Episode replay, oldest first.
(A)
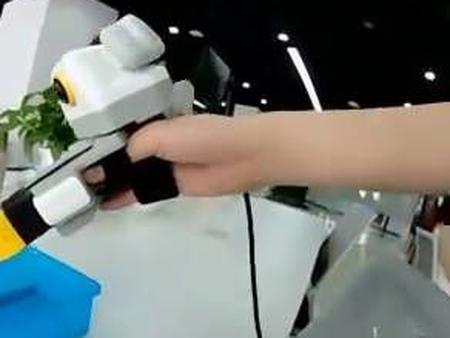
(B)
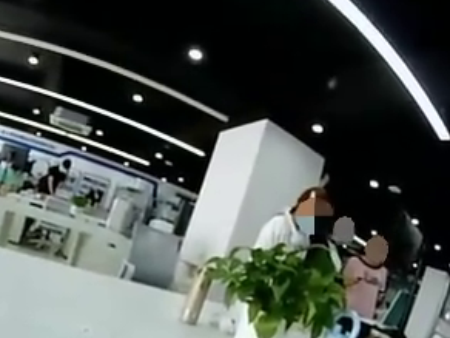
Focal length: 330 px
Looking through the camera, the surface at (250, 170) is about 334.0cm away.
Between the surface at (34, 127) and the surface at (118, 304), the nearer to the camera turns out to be the surface at (118, 304).
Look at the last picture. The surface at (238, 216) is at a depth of 320.2cm.
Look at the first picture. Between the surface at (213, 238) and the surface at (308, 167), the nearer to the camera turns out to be the surface at (308, 167).
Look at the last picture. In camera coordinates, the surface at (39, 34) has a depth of 300.7cm.
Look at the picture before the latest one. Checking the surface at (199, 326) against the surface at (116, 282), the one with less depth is the surface at (199, 326).
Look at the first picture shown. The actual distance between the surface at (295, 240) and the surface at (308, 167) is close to 76.6cm.
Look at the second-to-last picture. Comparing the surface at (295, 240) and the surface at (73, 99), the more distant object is the surface at (295, 240).
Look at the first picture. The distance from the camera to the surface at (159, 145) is 20.9cm.
